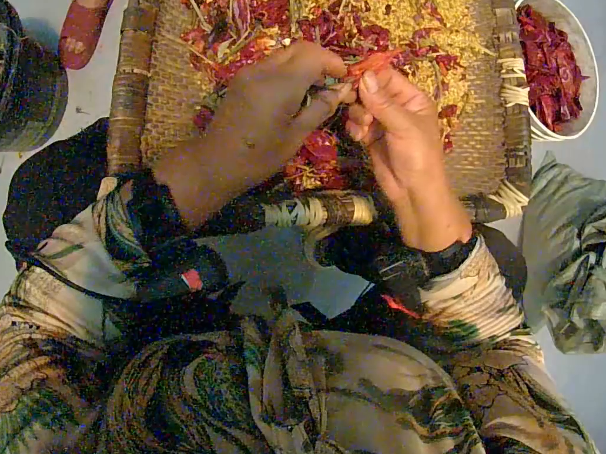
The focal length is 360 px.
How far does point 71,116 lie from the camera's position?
2.021 feet

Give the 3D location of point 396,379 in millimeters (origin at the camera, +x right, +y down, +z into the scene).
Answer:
(63, 114, 243)

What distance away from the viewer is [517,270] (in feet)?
1.28

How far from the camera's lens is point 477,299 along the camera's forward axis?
0.32 metres

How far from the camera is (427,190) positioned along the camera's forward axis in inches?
11.66

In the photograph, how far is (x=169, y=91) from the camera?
0.39 m

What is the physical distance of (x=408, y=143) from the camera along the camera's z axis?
277mm

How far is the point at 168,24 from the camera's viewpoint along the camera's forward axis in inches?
14.35

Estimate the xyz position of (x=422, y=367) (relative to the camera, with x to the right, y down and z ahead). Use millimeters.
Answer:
(86, 112, 255)

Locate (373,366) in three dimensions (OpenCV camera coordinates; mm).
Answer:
(48, 107, 256)

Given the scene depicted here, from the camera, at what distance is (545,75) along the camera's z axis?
49.8cm

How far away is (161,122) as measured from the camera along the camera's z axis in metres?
0.38
